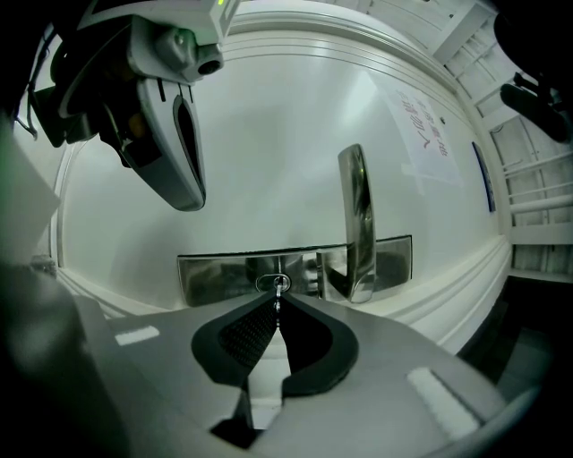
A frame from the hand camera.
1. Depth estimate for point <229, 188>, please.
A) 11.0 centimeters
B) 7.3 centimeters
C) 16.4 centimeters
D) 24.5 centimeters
C) 16.4 centimeters
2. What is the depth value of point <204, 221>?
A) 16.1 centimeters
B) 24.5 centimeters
A) 16.1 centimeters
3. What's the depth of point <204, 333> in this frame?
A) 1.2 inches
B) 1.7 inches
B) 1.7 inches
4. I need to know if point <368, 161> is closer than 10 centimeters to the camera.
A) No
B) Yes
A) No
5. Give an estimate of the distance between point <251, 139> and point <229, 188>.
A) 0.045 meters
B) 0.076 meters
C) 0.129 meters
B) 0.076 meters
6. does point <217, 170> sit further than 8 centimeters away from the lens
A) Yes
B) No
A) Yes
